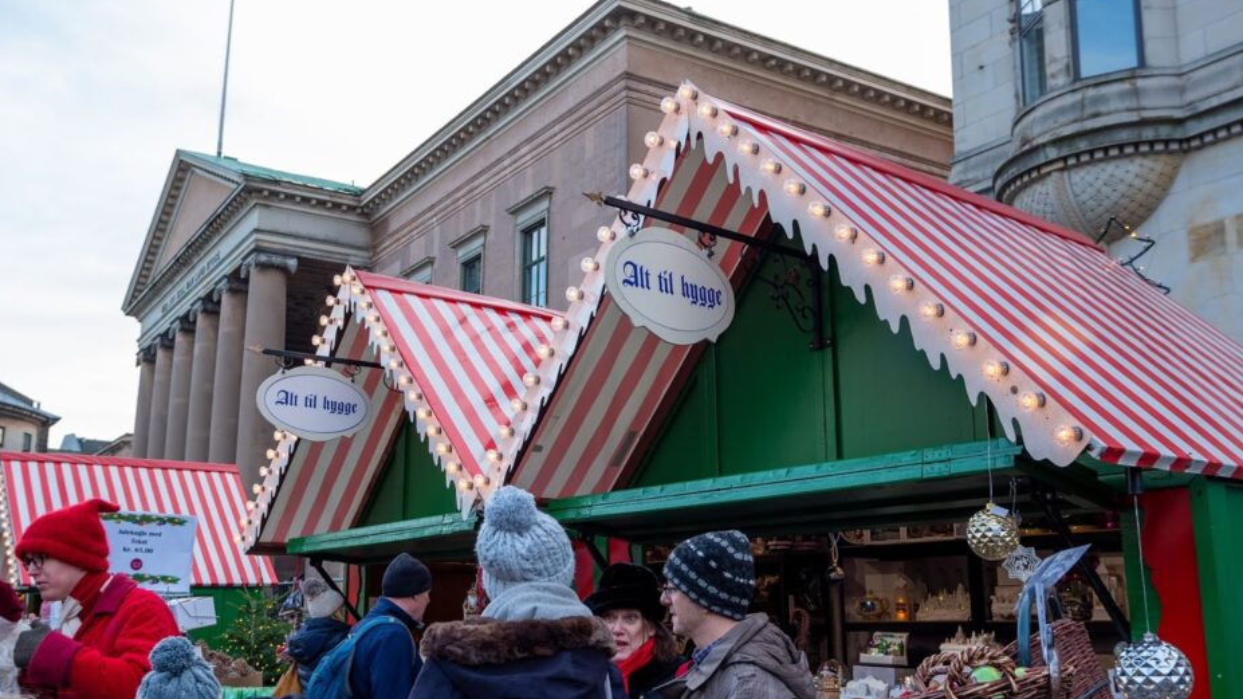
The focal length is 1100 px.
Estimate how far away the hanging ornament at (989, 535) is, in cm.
497.7
